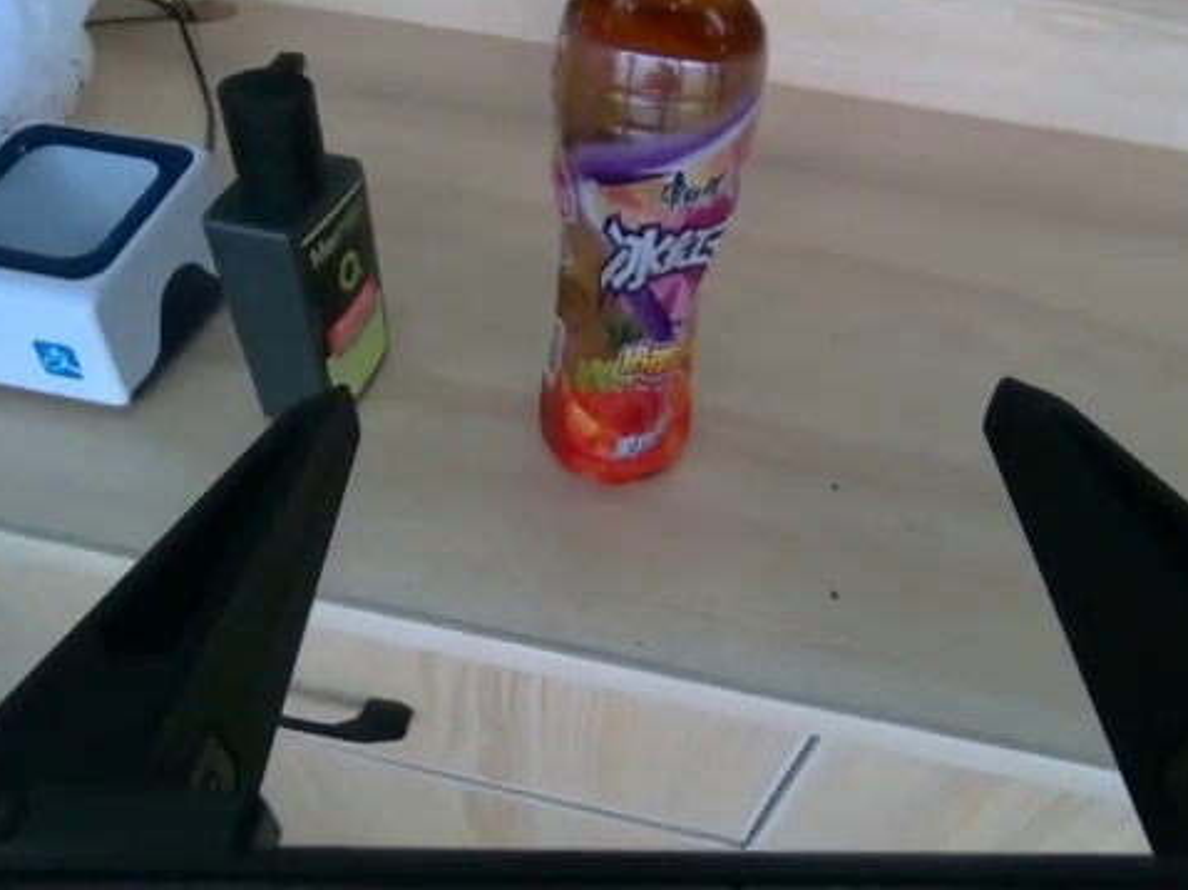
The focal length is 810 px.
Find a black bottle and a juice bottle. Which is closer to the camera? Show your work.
Black bottle: pixel (287, 222), depth ≈ 28.3 cm
Juice bottle: pixel (657, 53), depth ≈ 20.4 cm
Depths: 20.4 < 28.3
Answer: juice bottle
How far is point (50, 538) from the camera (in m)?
0.318
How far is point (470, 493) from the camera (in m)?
0.344
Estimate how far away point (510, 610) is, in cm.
31.1
